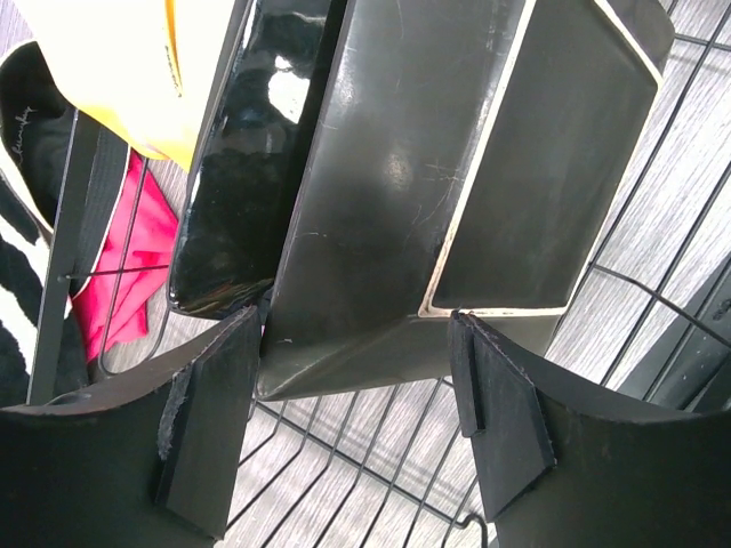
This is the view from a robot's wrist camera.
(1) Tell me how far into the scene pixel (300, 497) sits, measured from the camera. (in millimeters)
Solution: 394 millimeters
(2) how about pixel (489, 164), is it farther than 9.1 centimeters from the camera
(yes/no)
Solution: Yes
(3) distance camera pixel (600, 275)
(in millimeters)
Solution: 294 millimeters
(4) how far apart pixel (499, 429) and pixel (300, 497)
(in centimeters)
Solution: 34.8 centimeters
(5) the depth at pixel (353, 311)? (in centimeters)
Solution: 15.3 centimeters
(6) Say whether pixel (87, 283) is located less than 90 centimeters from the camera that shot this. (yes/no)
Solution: Yes
